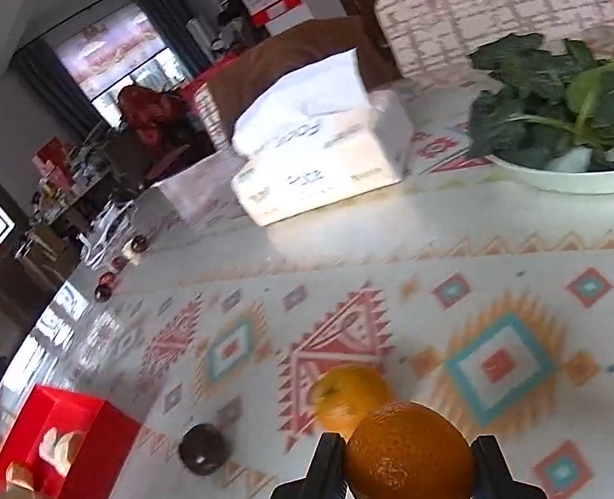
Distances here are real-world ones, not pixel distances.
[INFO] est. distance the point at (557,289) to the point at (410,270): 0.088 meters
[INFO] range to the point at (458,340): 0.191 meters
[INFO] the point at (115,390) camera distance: 0.362 meters
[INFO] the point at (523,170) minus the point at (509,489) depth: 0.151 meters
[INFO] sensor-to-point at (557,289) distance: 0.179 meters
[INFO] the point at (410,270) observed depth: 0.249 meters
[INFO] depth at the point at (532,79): 0.225 meters
